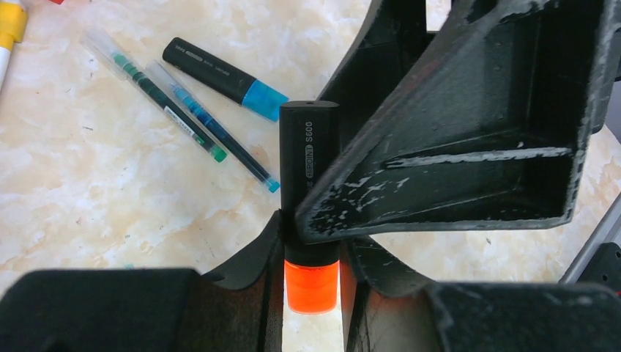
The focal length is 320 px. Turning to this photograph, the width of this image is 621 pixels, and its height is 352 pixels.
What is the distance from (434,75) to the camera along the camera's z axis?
0.260ft

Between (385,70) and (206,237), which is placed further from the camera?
(206,237)

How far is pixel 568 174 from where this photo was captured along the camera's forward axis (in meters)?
0.084

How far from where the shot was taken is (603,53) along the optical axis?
7.0cm

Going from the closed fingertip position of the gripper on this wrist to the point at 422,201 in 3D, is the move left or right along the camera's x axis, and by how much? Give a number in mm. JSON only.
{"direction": "right", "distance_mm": 34}

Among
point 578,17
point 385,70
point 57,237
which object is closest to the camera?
point 578,17

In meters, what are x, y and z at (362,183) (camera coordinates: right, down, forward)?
(0.014, 0.002, 0.096)

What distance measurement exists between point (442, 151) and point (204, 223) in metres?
0.194

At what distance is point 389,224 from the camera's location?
0.101 meters

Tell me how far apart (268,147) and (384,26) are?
0.152 metres

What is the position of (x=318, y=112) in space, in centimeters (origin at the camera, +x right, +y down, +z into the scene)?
(0.1, -2.4, 11.8)

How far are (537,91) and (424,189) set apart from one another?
0.040 meters

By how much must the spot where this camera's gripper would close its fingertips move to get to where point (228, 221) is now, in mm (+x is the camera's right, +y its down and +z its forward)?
(-67, 15, 94)

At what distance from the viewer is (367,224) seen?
4.04 inches

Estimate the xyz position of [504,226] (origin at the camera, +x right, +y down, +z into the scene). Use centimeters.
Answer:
(5.8, 1.6, 9.7)

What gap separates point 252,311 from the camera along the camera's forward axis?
0.061 meters

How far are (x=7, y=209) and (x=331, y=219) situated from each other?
0.748 ft

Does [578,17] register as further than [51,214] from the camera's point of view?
No

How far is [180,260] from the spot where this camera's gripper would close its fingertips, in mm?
130

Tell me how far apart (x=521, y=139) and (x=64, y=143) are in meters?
0.272

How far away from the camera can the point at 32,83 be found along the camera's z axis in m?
0.225

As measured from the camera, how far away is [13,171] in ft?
0.684

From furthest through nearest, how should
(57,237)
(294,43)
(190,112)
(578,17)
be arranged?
(294,43) → (190,112) → (57,237) → (578,17)

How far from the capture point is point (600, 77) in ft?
0.239

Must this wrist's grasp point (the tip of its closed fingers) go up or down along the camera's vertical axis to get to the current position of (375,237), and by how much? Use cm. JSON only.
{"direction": "down", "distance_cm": 3.4}

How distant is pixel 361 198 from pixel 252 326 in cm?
5.1
